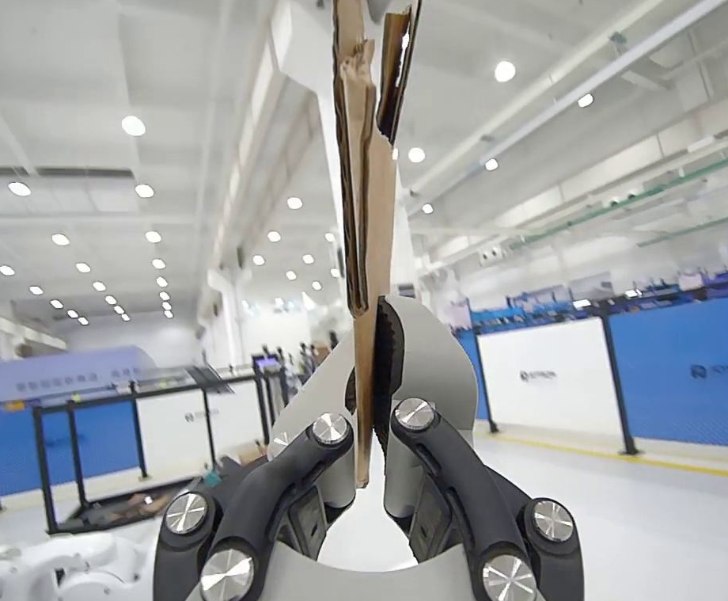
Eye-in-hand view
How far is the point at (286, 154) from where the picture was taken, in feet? 15.7ft
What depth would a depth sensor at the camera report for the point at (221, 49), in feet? 11.4ft
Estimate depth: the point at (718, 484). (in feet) 6.3ft
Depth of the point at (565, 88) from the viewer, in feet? 13.2ft
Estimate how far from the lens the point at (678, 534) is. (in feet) 5.2ft
